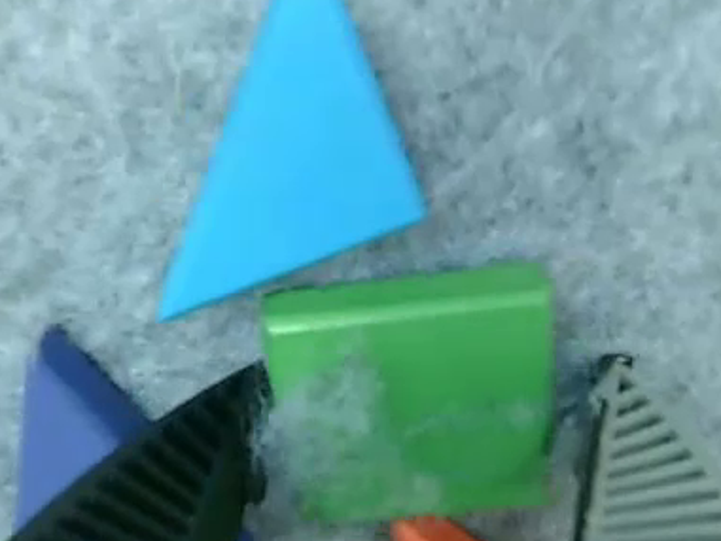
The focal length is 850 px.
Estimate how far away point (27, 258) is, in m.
0.105
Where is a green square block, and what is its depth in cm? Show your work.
Position in the image: (447, 434)
Edges: (276, 409), (551, 381)
Size in the image = sqrt((551 - 276)**2 + (409 - 381)**2) = 276 px
Physical size ~ 3.3 cm
Depth = focal length * physical size / size in the image = 850 * 3.3 / 276 = 10.2 cm
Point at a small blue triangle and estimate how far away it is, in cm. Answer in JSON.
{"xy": [311, 178], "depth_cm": 9.1}
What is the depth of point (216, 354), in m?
0.113
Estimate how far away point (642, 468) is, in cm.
9.5
